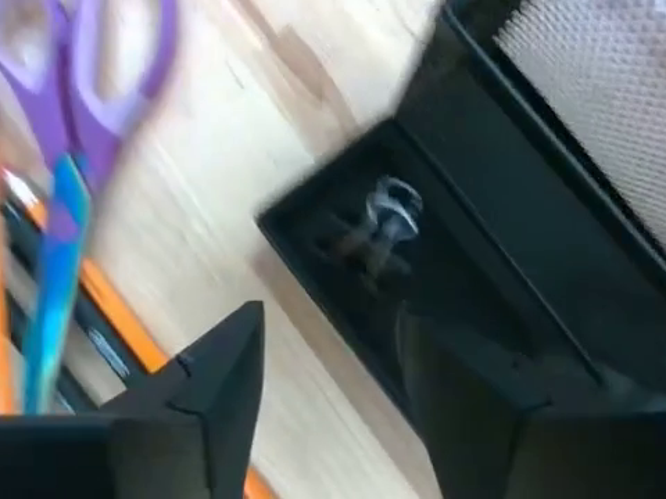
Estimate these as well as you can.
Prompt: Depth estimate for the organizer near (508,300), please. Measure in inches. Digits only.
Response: 6.9

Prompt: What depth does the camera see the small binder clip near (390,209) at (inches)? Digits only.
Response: 6.5

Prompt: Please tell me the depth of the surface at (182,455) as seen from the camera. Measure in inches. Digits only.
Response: 1.8

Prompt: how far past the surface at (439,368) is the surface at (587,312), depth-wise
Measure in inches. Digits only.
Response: 3.7

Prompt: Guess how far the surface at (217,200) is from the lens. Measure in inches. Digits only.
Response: 6.8

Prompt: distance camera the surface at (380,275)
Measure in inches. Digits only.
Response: 6.5

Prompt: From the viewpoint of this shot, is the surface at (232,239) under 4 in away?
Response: nope

